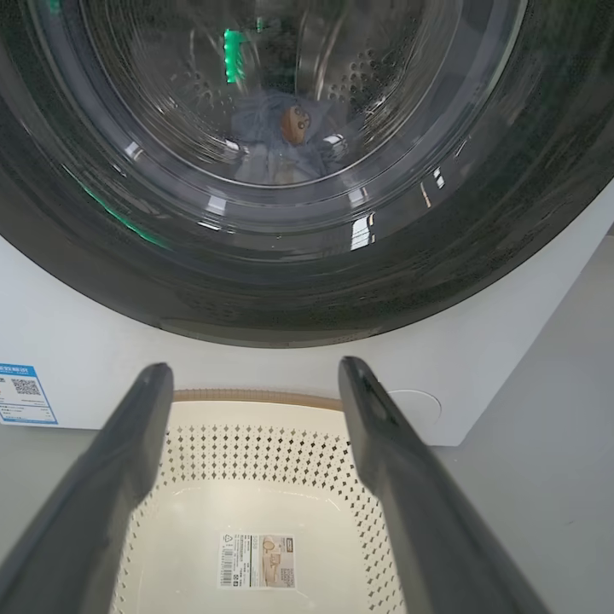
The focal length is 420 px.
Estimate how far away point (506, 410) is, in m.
0.606
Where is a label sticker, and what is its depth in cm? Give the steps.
Pixel: (255, 555)
Endpoints: (219, 561), (294, 561)
Size in pixels = 294 − 219 = 75 px
Real size ≈ 7.6 cm
Depth = focal length × real size ÷ size in pixels = 420 × 7.6 ÷ 75 = 42.6 cm
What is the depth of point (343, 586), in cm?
40.4
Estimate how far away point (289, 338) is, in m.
0.359
